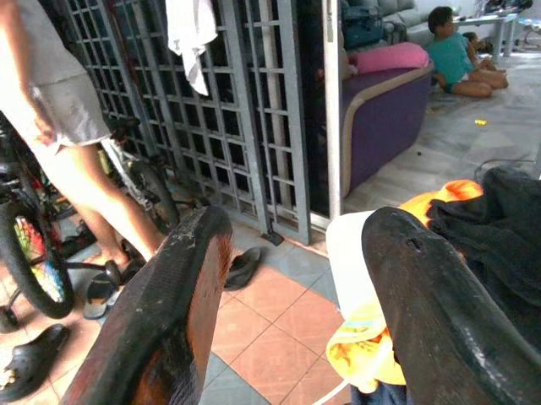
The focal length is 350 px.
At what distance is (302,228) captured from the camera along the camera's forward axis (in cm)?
119.8

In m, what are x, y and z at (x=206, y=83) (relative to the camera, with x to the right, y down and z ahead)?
(-0.236, -0.424, 1.221)

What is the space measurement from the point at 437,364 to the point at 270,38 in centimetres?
106.9

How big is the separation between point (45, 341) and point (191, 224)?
1.174 meters

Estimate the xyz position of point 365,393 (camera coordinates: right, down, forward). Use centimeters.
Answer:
(8.0, 16.6, 29.3)

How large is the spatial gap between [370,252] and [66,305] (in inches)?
48.95

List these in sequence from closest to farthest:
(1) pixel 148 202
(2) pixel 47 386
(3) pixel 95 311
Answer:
(2) pixel 47 386
(3) pixel 95 311
(1) pixel 148 202

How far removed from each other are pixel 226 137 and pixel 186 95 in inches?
10.09

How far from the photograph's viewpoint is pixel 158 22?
4.049 feet

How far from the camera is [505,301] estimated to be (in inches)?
8.76

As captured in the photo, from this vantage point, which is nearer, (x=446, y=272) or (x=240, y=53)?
(x=446, y=272)

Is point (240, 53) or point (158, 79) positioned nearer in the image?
point (240, 53)

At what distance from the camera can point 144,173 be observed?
1235 millimetres

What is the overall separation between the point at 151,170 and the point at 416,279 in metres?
1.254

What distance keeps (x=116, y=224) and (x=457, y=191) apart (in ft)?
3.174

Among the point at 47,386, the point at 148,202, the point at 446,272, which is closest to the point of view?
the point at 446,272

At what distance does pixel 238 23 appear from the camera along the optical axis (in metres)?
1.005

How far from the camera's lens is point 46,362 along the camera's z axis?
95.2 centimetres

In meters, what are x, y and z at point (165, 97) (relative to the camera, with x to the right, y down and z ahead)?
(-0.435, -0.423, 1.384)

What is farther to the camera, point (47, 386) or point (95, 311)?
point (95, 311)

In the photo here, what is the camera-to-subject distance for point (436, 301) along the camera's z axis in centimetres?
6.4

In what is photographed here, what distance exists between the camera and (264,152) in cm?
118.9

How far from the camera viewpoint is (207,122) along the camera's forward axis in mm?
1310
